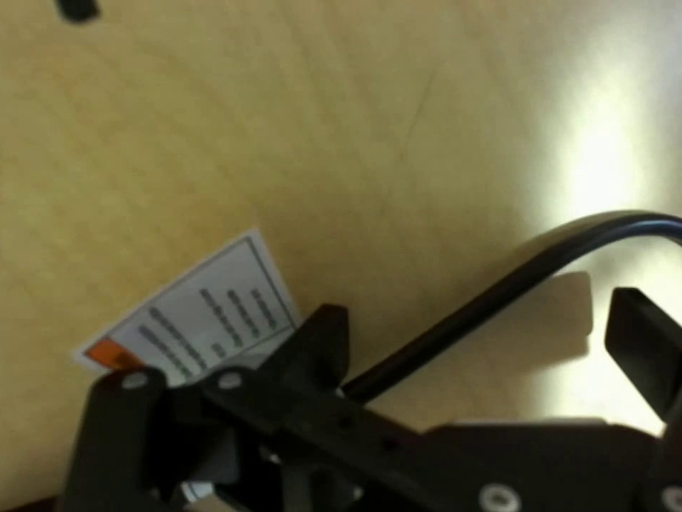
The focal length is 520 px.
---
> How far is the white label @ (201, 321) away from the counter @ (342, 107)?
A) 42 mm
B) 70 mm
B) 70 mm
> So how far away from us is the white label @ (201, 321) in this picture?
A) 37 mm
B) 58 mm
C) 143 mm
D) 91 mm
C) 143 mm
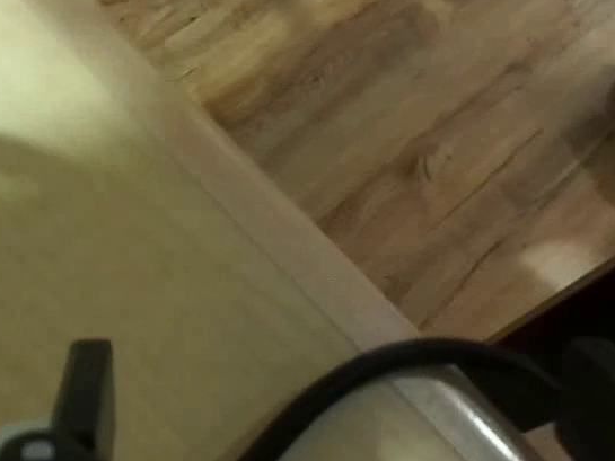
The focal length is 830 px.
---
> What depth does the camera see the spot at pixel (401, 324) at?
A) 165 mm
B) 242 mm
B) 242 mm
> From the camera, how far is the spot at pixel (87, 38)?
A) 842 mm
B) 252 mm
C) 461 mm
B) 252 mm
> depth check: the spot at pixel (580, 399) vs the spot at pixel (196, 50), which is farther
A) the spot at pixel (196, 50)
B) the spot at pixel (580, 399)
A) the spot at pixel (196, 50)
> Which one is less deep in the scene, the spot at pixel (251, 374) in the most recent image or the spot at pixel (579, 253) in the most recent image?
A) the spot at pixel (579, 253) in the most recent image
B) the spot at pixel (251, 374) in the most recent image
B) the spot at pixel (251, 374) in the most recent image
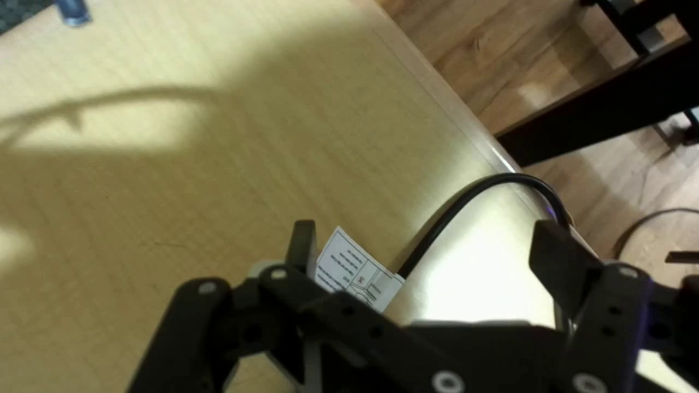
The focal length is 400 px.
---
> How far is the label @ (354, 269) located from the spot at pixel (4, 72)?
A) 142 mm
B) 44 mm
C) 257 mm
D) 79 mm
C) 257 mm
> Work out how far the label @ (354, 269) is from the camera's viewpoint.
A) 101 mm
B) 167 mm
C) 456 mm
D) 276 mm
D) 276 mm
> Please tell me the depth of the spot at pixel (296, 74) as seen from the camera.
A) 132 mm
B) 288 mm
B) 288 mm
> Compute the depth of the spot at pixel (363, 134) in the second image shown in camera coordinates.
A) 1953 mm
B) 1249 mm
B) 1249 mm
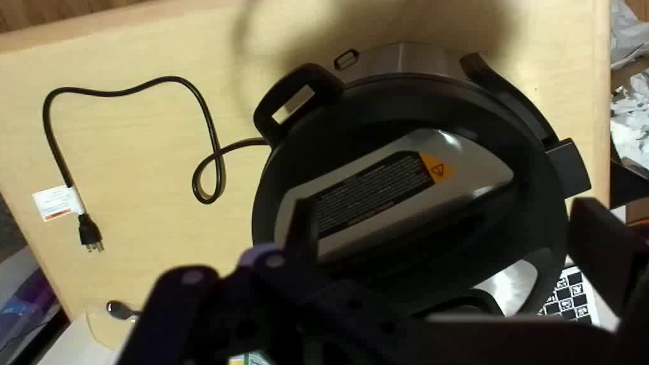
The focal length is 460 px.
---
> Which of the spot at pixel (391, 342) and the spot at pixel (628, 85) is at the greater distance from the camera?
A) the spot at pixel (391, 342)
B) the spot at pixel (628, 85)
B) the spot at pixel (628, 85)
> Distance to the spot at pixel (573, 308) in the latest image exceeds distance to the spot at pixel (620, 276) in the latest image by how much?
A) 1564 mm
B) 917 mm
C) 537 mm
C) 537 mm
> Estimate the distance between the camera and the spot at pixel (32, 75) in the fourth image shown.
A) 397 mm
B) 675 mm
B) 675 mm
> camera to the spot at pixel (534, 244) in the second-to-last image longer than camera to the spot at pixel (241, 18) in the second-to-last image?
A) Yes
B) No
B) No
